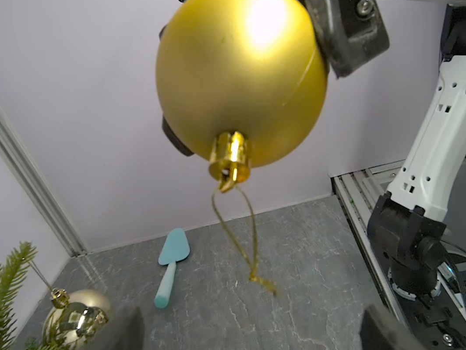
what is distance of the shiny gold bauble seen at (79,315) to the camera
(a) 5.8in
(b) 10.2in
b
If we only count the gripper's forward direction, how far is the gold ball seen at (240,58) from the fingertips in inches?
0.8in
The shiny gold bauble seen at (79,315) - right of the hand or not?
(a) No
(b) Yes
a
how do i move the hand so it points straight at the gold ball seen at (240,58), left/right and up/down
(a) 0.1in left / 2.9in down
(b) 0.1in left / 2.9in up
b
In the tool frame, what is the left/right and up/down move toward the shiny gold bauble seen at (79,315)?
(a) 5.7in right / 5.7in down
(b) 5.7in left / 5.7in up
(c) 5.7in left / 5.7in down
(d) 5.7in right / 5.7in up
c
